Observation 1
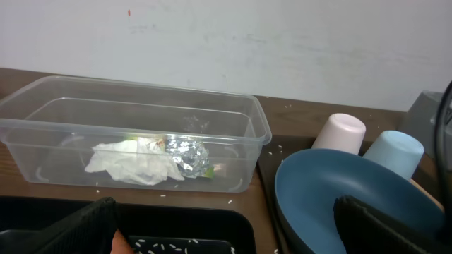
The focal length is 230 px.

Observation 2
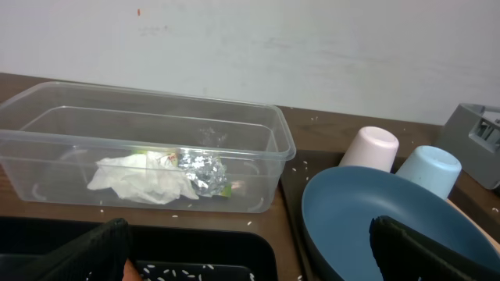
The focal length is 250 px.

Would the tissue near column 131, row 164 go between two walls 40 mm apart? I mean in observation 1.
no
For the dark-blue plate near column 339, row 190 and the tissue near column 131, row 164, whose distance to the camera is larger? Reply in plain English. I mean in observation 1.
Looking at the dark-blue plate near column 339, row 190 and the tissue near column 131, row 164, the one further back is the dark-blue plate.
